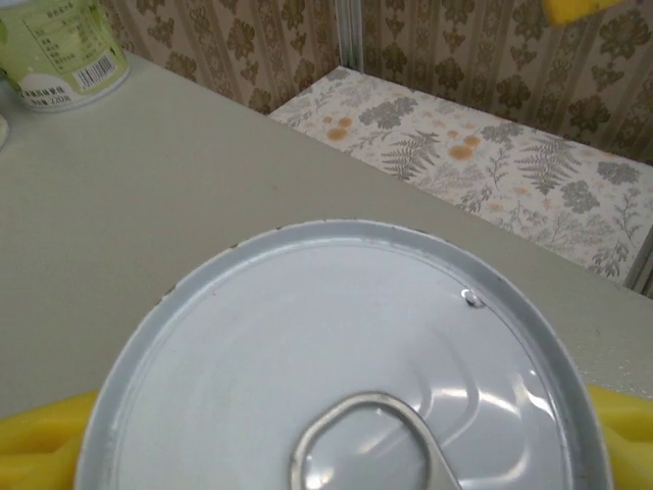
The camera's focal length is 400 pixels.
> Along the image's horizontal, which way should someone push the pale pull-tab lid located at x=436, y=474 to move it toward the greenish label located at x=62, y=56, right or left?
left
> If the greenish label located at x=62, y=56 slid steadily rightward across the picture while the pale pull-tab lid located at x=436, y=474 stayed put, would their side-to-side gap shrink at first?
yes
